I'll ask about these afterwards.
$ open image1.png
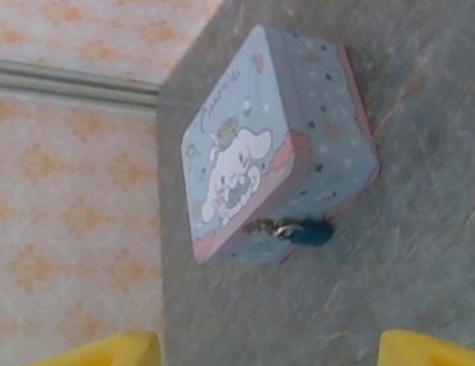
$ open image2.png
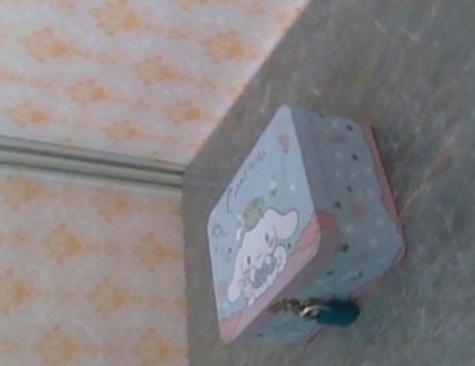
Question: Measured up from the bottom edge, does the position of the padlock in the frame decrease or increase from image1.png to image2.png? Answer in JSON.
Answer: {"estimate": "decrease"}

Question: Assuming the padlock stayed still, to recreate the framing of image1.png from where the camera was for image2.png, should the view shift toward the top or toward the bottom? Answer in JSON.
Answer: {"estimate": "toward the bottom"}

